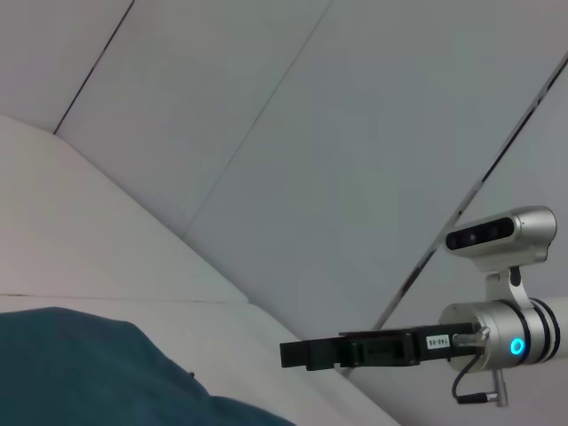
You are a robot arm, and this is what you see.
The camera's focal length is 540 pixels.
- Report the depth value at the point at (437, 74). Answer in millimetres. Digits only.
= 869
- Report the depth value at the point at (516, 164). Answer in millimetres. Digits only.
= 800
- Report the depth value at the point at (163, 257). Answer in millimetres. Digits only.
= 832
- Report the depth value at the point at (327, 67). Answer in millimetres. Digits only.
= 950
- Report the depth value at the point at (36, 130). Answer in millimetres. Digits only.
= 1089
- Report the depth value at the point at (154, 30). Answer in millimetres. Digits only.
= 1108
